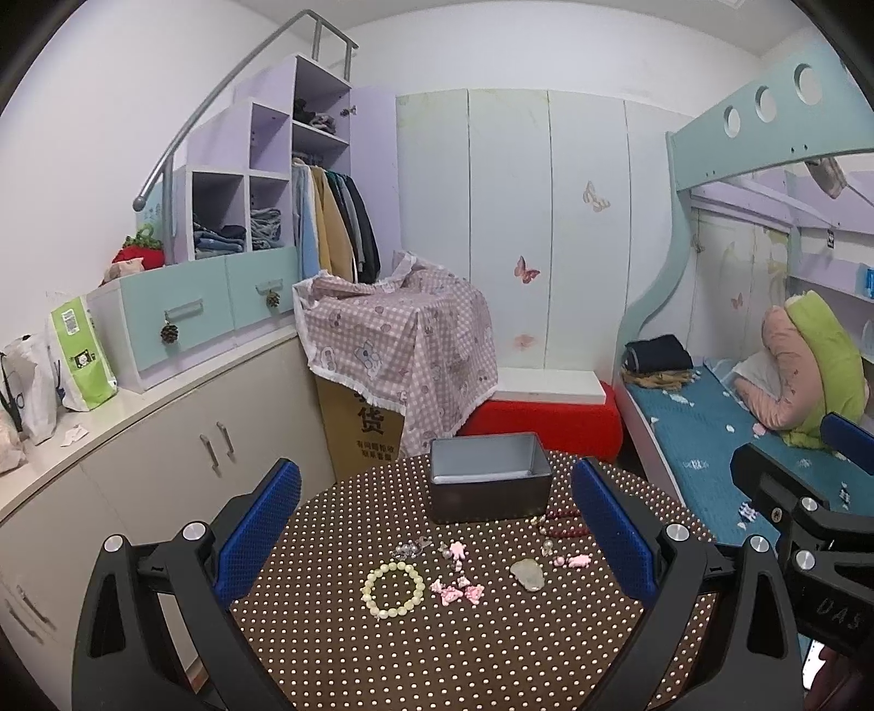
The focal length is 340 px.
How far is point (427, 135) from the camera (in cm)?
143.7
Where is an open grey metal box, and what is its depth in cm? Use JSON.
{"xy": [489, 482], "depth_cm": 36.2}
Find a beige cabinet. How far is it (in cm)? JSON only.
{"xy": [164, 438], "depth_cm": 59.4}
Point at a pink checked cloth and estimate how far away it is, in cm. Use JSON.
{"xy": [405, 339], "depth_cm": 100.0}
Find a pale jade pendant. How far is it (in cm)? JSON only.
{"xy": [529, 576], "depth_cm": 29.4}
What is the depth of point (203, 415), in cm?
72.2
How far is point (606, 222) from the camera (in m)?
1.392
